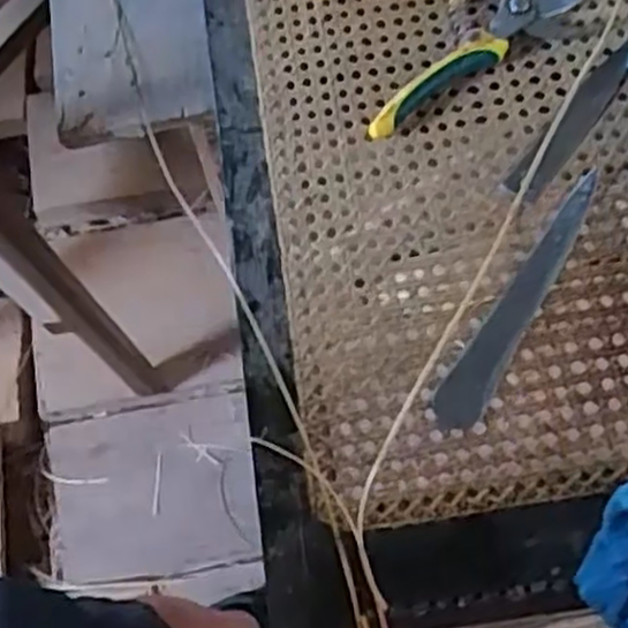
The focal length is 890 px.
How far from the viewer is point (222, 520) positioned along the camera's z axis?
126.9 cm

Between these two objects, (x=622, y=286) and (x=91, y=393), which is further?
(x=91, y=393)

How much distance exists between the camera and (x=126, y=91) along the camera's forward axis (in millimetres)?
755

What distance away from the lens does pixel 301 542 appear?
50.3 cm

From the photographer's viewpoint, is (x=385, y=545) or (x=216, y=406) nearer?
(x=385, y=545)

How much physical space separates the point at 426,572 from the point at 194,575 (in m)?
0.825

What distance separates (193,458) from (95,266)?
0.446 metres

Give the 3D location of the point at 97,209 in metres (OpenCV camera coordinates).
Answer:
(-0.379, -0.183, 1.543)

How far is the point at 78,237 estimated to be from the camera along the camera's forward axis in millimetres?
1559

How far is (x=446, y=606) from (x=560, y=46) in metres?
0.369

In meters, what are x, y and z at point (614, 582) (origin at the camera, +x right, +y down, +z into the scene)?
(0.152, 0.135, 0.454)

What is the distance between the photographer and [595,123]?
577 mm

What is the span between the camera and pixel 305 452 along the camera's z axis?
0.513 meters

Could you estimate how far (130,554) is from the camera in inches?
50.57

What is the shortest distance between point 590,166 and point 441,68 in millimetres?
116

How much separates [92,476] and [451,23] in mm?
936

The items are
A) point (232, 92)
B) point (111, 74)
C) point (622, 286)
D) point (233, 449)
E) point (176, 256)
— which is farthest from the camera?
point (176, 256)

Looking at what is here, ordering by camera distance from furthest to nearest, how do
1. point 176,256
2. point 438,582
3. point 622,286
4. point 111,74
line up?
point 176,256, point 111,74, point 622,286, point 438,582

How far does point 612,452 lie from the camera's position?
1.660 ft

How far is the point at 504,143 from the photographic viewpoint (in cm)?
57.9

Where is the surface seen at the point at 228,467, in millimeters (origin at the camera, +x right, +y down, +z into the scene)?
(-124, 222, 1291)

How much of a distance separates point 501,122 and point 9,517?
1.075 meters
